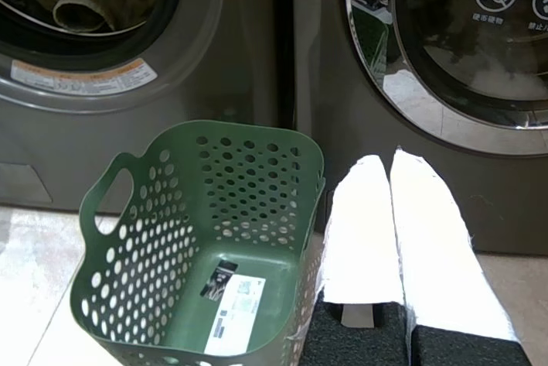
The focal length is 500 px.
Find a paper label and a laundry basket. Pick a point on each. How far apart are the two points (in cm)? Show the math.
Paper label: pixel (116, 81), depth ≈ 80.5 cm
Laundry basket: pixel (188, 302), depth ≈ 91.3 cm
Offset in the image plane ≈ 39.0 cm
Depth offset = 91.3 − 80.5 = 10.8 cm
Straight-line distance = √(offset in the image plane² + depth offset²) = √(39.0² + 10.8²) = 40.5 cm
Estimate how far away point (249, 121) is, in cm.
86.7
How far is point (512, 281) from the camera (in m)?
1.009
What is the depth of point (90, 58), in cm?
79.6
